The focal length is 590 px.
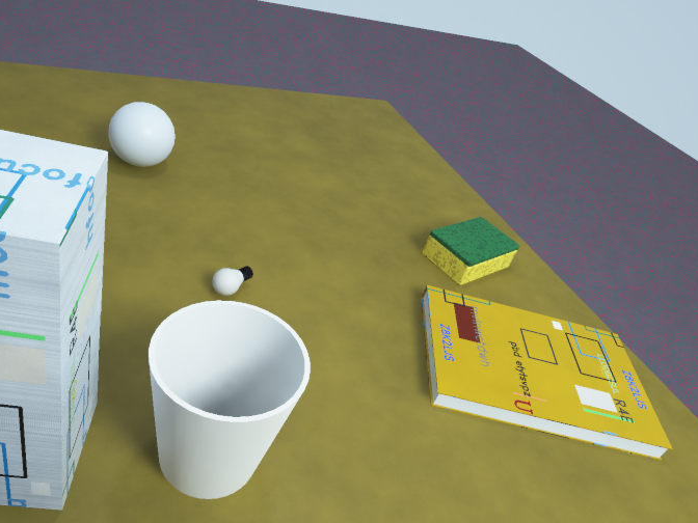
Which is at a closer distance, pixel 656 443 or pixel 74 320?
pixel 74 320

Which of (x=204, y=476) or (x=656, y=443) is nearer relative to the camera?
(x=204, y=476)

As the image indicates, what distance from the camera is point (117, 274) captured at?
1.588ft

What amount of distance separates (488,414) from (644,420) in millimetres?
141

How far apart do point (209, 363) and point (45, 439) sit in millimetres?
111

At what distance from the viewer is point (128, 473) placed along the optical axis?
1.154ft

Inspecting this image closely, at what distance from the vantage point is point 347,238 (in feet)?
2.055

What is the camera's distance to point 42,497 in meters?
0.314

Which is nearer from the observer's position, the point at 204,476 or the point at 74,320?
the point at 74,320

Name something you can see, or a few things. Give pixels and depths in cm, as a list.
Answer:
- box [0, 308]: 23.2 cm
- bulb [231, 279]: 48.8 cm
- sponge [470, 249]: 61.6 cm
- book [536, 374]: 51.1 cm

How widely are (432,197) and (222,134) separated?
0.279m

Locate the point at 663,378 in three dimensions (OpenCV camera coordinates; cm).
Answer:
(117.0, 43.5, 222.9)

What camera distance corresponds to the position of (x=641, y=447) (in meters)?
0.489

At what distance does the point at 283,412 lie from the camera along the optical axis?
307 mm

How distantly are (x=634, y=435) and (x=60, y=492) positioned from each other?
1.395 feet

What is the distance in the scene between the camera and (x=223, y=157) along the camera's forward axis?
689 millimetres

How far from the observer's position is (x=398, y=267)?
2.002 feet

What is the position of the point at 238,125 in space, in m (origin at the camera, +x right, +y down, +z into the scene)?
(-0.146, -0.180, 0.767)
